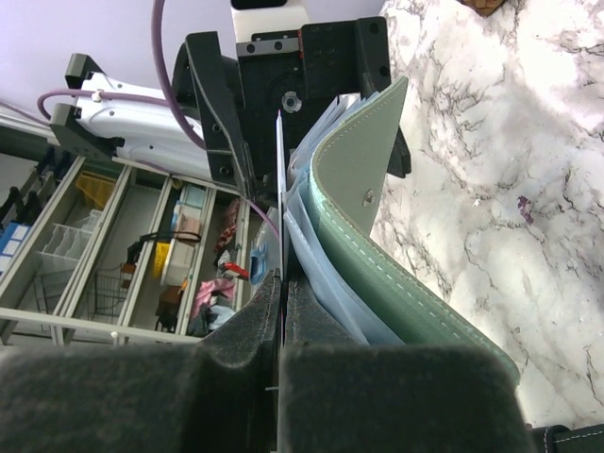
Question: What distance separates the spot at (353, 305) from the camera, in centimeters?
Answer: Close to 10.5 cm.

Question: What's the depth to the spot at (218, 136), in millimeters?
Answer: Close to 252 mm.

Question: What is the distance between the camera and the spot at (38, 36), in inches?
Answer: Roughly 26.7 in from the viewpoint.

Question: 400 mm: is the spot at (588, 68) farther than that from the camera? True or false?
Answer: False

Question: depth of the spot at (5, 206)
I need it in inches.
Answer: Estimated at 90.3 in.

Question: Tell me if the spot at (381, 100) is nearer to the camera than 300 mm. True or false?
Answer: True

